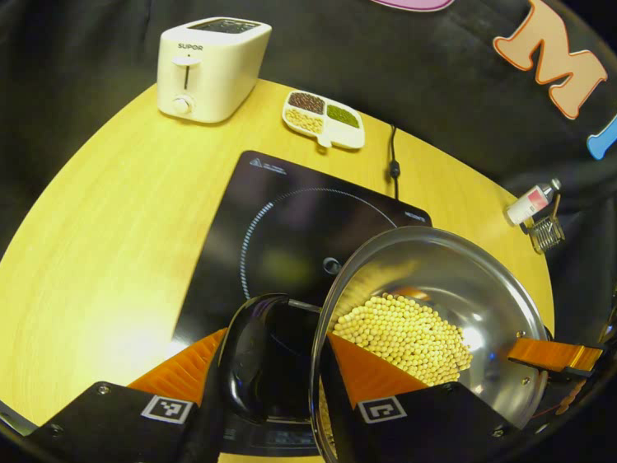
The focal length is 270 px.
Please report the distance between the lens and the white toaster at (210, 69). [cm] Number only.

24.8

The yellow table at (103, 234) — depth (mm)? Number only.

200

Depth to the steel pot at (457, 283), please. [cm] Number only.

21.9

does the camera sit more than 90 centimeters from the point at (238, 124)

No

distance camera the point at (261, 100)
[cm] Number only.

41.4

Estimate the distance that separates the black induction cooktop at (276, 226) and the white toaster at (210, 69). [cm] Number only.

23.7

